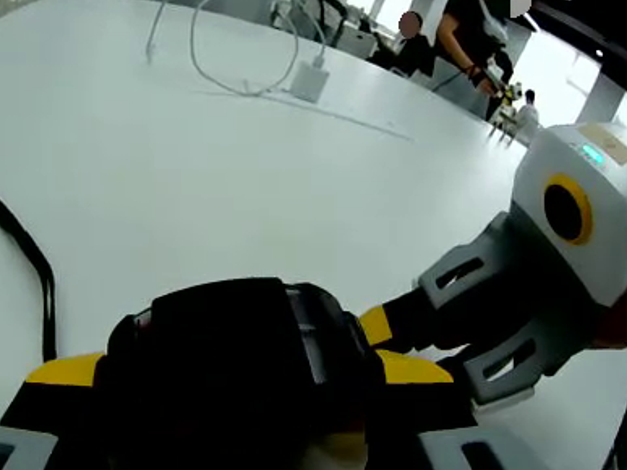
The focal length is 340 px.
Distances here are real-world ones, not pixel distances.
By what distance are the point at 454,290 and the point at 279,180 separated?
19.3cm

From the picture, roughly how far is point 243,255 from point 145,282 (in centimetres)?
6.9

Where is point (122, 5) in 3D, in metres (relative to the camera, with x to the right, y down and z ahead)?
(-0.448, -0.560, 0.602)

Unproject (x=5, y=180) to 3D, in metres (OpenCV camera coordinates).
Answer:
(-0.208, -0.032, 0.162)

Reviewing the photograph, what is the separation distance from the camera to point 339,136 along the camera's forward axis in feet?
1.444

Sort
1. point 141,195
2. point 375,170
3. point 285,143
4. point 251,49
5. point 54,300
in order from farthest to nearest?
point 251,49 → point 375,170 → point 285,143 → point 141,195 → point 54,300

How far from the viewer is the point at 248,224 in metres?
0.244

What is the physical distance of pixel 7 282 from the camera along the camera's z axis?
0.124 meters

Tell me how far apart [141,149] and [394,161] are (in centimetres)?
33.6

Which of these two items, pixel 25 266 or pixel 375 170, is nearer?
pixel 25 266

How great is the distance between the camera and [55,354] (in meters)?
0.110

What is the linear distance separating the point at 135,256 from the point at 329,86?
21.90 inches

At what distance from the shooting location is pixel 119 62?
0.354 m

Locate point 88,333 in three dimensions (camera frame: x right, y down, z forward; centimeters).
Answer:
(-10.6, 5.1, 13.6)

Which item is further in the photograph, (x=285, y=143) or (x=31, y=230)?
(x=285, y=143)

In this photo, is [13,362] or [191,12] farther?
[191,12]

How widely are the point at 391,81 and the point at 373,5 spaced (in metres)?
5.877

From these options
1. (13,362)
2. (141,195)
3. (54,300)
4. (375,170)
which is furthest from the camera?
(375,170)

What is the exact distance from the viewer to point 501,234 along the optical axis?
159 millimetres

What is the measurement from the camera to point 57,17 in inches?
16.35

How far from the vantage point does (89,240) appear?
17.1 centimetres

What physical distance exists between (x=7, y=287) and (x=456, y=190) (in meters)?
0.542

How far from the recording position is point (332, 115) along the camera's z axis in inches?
19.63
